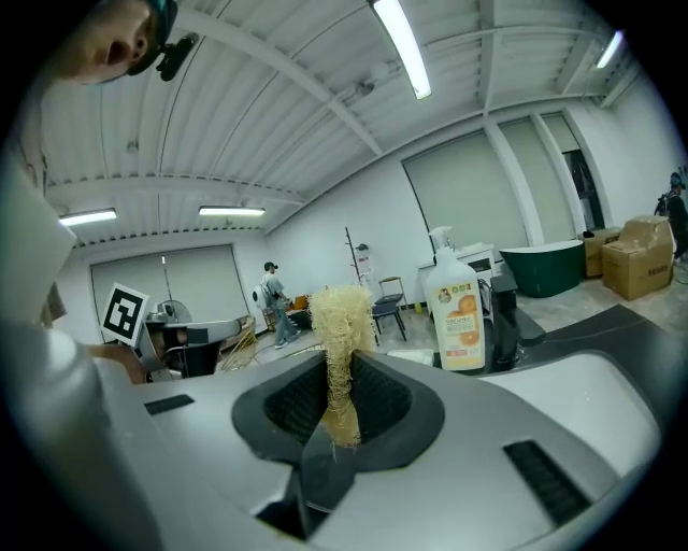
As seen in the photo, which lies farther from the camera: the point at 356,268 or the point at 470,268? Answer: The point at 356,268
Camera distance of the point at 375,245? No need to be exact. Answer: 10 feet
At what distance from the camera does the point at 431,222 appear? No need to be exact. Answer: 8 feet
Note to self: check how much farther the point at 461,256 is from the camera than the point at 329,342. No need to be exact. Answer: 6 feet
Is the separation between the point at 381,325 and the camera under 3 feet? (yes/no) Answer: No
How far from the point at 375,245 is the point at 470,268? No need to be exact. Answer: 9 feet
